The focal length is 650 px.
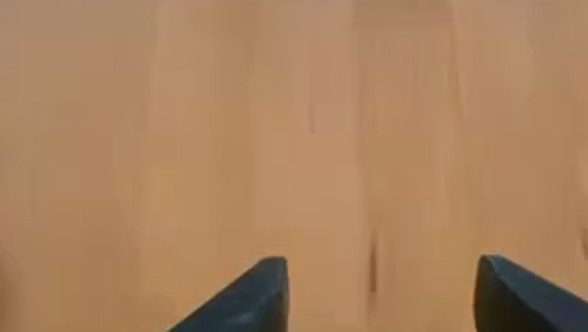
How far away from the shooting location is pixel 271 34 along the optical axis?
0.298 m

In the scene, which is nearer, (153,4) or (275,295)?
(275,295)

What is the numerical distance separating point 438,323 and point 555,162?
0.087 metres

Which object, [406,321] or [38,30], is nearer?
[406,321]

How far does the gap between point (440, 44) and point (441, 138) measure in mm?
47

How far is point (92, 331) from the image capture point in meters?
0.250

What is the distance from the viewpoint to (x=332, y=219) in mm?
264

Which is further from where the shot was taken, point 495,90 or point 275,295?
point 495,90

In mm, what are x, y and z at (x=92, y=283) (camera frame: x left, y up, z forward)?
(80, -47, 257)

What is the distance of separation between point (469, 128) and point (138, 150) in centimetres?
14.4

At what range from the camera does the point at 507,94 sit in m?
0.284

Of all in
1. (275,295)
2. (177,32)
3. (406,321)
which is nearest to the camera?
(275,295)

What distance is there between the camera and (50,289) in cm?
25.7

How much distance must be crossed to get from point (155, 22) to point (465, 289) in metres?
0.244

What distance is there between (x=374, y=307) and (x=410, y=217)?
4.0cm

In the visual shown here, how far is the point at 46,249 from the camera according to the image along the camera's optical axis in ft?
0.863

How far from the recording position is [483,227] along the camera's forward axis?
262 millimetres

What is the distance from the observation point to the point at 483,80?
287 millimetres

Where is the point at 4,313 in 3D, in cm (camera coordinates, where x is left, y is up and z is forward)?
(11.4, -5.8, 25.4)

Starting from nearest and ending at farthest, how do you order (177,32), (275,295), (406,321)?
(275,295)
(406,321)
(177,32)

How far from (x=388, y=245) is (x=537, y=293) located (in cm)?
17.6

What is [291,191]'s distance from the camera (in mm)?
269

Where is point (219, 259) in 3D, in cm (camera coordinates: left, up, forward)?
(3.0, -3.8, 26.0)
